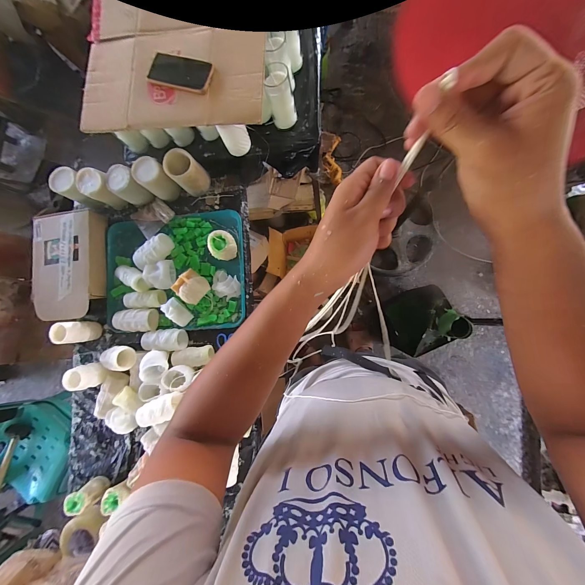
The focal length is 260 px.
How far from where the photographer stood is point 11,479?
105.6 centimetres

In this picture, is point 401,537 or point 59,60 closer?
point 401,537

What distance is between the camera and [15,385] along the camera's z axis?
1.551 metres

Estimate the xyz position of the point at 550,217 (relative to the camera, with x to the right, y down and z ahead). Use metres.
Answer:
(0.192, -0.056, 0.192)

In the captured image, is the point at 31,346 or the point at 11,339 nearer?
the point at 11,339

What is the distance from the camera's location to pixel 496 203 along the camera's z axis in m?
0.193

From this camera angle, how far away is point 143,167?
0.704 m

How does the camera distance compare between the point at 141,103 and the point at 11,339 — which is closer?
the point at 141,103

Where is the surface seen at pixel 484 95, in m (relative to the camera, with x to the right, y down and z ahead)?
(0.142, -0.146, 0.191)

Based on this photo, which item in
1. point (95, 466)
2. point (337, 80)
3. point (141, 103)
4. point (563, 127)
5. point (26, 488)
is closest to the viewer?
point (563, 127)

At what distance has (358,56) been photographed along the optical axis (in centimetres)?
148.0

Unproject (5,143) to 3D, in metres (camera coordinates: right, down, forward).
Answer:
(-1.921, -0.999, 1.727)

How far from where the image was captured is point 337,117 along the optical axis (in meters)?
1.486

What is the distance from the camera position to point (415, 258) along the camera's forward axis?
1.327 m

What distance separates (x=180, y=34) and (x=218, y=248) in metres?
0.511

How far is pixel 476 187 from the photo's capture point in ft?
0.648

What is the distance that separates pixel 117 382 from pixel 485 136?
0.911m

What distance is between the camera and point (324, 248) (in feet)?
0.755

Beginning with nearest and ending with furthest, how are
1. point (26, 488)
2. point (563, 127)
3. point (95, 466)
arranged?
point (563, 127), point (95, 466), point (26, 488)

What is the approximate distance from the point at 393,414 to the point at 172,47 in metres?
0.892

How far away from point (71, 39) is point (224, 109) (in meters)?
1.681

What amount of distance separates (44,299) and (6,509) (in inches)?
56.57

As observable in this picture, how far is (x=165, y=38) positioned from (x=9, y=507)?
2.196 metres
